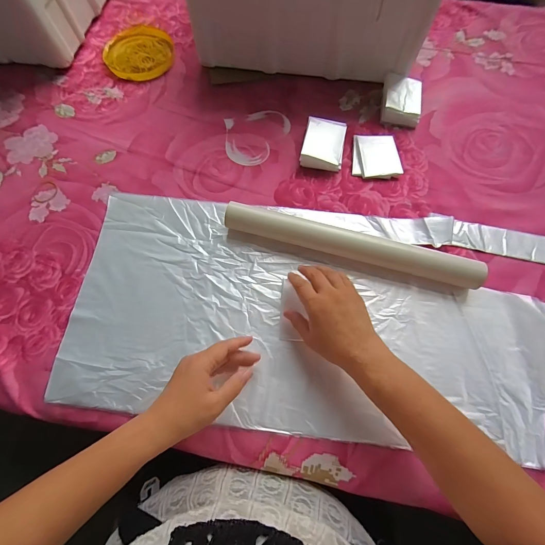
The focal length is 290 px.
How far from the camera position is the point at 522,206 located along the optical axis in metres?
0.448

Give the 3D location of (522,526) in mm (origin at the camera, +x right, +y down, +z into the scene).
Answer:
(187, 190, 217)

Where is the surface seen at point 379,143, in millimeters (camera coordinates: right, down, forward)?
(177, -213, 480)

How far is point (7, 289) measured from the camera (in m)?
0.413

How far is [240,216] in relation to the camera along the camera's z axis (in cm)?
41.6

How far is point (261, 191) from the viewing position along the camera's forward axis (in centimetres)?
46.6

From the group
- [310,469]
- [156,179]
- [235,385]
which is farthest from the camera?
[156,179]

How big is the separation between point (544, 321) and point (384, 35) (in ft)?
1.593

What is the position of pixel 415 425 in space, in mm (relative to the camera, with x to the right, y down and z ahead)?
(136, 145, 275)

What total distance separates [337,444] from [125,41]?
2.555ft

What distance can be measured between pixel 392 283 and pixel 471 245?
0.443 feet

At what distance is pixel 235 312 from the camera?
402 mm

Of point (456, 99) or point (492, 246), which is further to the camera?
point (456, 99)

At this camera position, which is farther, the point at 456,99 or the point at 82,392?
the point at 456,99

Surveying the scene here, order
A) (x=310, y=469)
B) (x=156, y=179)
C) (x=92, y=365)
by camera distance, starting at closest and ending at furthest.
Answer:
(x=310, y=469) < (x=92, y=365) < (x=156, y=179)

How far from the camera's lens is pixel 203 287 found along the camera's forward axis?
0.414m

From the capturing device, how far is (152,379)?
37.3 cm

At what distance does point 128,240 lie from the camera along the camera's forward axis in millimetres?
436

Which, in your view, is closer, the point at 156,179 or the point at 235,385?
the point at 235,385

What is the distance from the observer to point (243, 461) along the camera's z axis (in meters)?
0.346

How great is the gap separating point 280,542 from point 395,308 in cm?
28.7

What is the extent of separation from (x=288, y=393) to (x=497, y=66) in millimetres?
701

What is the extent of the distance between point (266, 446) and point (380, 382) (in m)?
0.164
